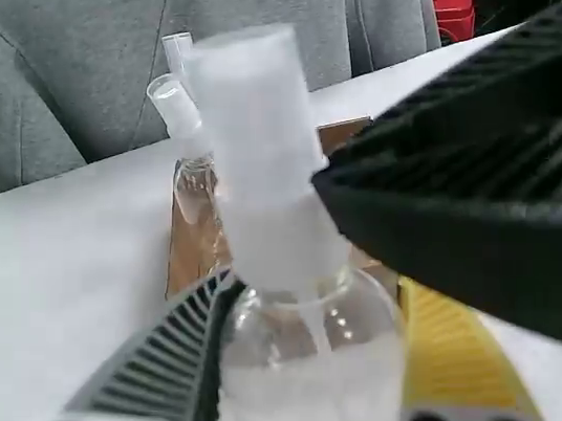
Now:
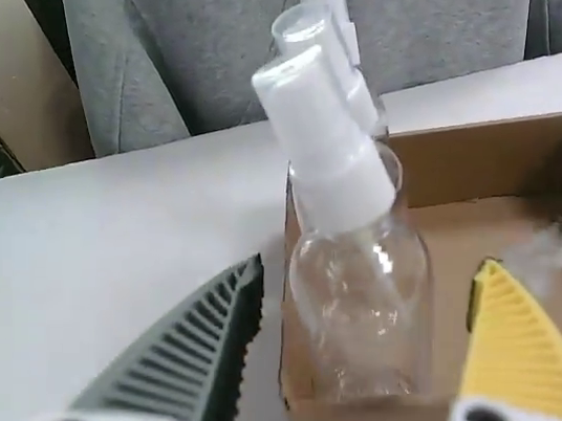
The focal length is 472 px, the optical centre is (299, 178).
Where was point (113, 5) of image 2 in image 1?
[5, 60]
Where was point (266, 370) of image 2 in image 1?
hidden
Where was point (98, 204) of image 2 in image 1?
[9, 230]
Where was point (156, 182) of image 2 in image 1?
[60, 205]
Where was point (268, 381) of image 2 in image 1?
hidden
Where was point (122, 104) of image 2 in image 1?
[20, 142]
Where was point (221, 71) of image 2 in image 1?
[108, 106]
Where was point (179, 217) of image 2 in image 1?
[83, 230]
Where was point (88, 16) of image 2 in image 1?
out of view
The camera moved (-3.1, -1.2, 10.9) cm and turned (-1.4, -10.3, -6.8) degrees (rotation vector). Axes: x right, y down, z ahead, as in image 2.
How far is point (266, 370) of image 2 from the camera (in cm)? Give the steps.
Same point in image 1: hidden, so can't triangulate
Estimated depth ≈ 23.3 cm
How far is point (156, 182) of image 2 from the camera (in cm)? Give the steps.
Same point in image 1: (60, 205)
Lens distortion: small
With the camera's turn undone = (60, 205) rotated by (1.4, 10.3, 6.8) degrees = (158, 170)
Parallax in y = 170 − 182 = -12 px
Pixels from centre = 170 − 178 = -8 px
Depth = (focal length × move down − pixels from centre × move ahead) / parallax = (472 × (-1.2) − (-8) × 10.9) / (-12) = (-566.4 − (-87.2)) / (-12) = -479.2 / (-12) = 39.9 cm
